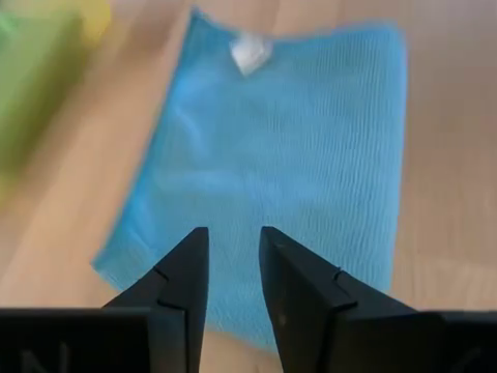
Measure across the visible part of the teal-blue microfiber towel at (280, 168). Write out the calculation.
Physical size: about 16.8 cm
Edge pixels: (159, 120), (396, 215)
Size in pixels = sqrt((396 - 159)^2 + (215 - 120)^2) = 255 px
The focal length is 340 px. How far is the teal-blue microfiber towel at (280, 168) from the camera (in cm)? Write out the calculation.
Depth = focal length * physical size / size in pixels = 340 * 16.8 / 255 = 22.4 cm
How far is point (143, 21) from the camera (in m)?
0.33
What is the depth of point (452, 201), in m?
0.17
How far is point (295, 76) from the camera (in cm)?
23.1
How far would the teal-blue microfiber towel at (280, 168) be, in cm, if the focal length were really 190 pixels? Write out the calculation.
Depth = focal length * physical size / size in pixels = 190 * 16.8 / 255 = 12.5 cm
